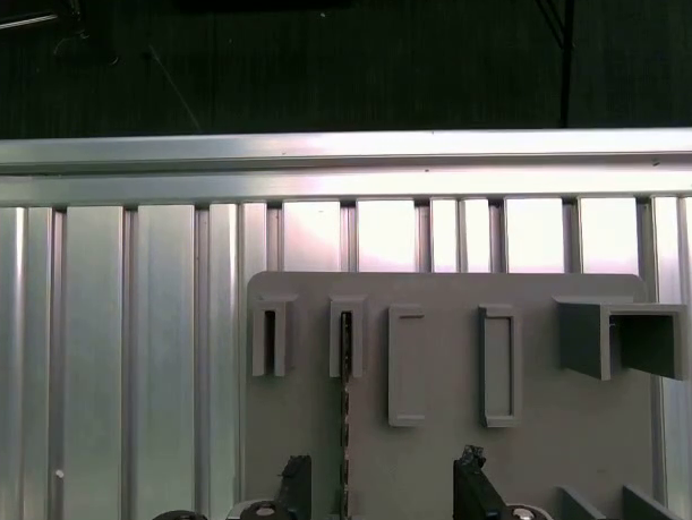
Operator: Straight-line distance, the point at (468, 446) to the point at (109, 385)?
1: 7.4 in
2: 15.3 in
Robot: 1: 7.4 in
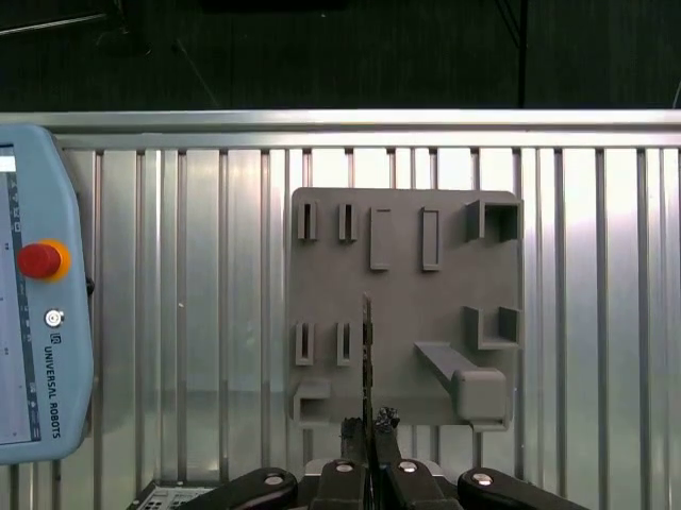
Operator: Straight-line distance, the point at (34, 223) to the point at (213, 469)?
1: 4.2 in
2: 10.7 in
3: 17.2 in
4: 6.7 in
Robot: 2: 10.7 in
